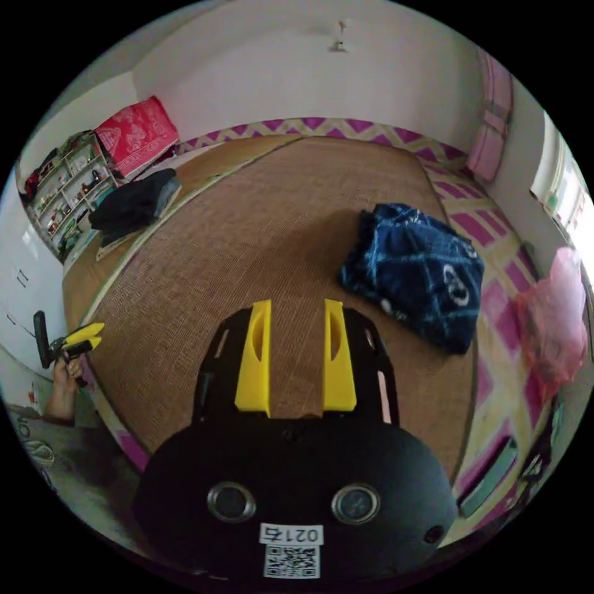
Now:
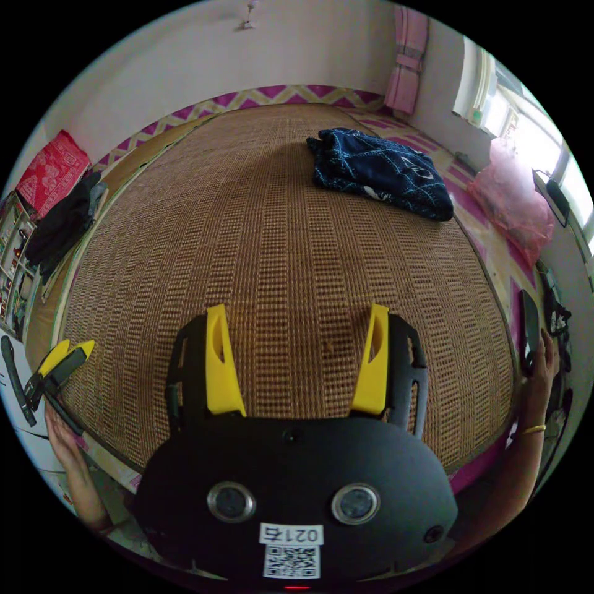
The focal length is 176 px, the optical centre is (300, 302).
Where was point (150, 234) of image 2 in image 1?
[195, 270]
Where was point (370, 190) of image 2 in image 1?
[387, 305]
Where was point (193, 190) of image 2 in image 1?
[241, 240]
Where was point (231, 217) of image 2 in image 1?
[256, 293]
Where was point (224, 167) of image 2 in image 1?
[275, 223]
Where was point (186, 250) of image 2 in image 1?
[214, 306]
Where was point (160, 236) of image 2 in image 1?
[201, 279]
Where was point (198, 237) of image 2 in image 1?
[226, 299]
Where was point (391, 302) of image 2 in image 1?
hidden
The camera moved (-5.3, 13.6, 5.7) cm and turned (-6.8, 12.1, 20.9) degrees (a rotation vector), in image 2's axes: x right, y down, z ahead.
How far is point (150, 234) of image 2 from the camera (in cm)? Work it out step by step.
In image 1: (195, 270)
Lens distortion: too large to triangulate
Depth ≈ 27.4 cm
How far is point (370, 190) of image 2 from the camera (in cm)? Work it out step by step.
In image 1: (387, 305)
Lens distortion: too large to triangulate
Depth ≈ 28.8 cm
